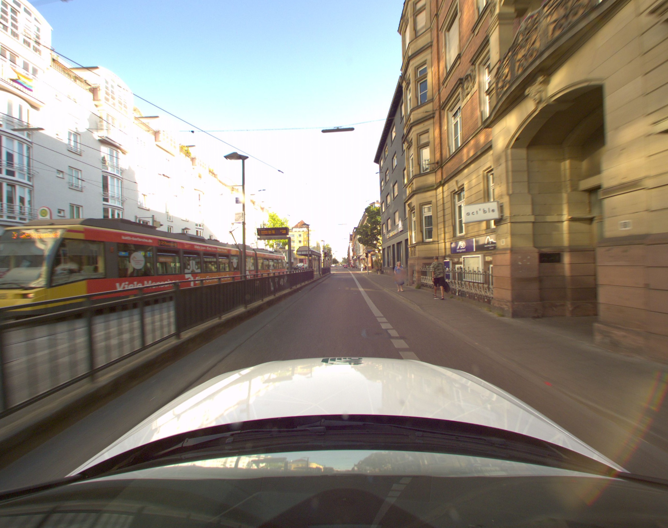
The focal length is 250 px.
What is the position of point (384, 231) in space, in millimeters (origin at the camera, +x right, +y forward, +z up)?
(5861, 31756, 3936)

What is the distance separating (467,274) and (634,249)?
22.4 ft

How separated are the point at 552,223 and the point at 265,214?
211ft

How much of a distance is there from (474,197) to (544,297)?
4813 millimetres

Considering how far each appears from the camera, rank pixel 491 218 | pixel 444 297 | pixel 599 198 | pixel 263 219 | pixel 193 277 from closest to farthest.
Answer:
1. pixel 599 198
2. pixel 491 218
3. pixel 444 297
4. pixel 193 277
5. pixel 263 219

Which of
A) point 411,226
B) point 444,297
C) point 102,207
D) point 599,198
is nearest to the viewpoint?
point 599,198

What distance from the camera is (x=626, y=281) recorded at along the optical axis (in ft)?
13.0

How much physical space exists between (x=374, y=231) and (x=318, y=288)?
27691 millimetres

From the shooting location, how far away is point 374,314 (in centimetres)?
777

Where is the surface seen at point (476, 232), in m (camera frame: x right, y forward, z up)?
(5.52, 10.04, 1.20)

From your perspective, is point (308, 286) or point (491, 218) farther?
point (308, 286)

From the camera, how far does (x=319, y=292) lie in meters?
14.2

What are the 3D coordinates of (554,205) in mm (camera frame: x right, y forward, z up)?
(5911, 6850, 1542)

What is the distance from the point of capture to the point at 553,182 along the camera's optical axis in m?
6.87

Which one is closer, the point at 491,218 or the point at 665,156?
the point at 665,156

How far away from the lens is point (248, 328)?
627 centimetres

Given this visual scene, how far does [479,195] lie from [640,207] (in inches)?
245

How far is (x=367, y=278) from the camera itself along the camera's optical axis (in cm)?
2656

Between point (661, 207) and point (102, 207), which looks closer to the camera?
point (661, 207)

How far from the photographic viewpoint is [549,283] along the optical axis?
22.2 ft

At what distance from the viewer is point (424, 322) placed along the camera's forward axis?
6.69 meters

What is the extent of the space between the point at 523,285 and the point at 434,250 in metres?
7.23

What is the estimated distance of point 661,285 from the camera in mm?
3536
